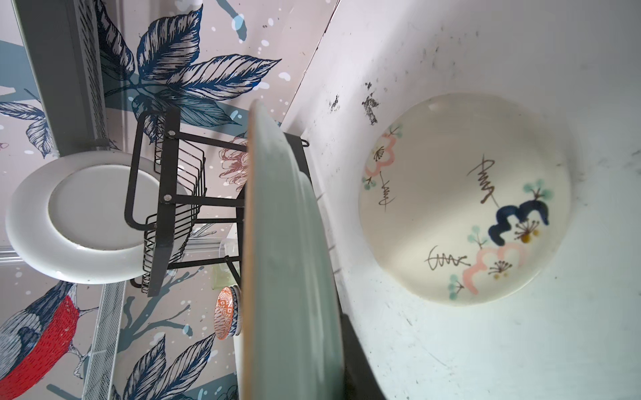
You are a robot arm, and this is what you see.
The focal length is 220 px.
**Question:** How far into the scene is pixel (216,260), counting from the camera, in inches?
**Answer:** 20.2 inches

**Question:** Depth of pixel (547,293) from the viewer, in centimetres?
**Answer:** 17.4 centimetres

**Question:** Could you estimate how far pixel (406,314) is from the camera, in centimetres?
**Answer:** 26.8 centimetres

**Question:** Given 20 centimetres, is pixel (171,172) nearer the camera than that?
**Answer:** no

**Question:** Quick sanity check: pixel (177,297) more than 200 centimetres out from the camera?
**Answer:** no

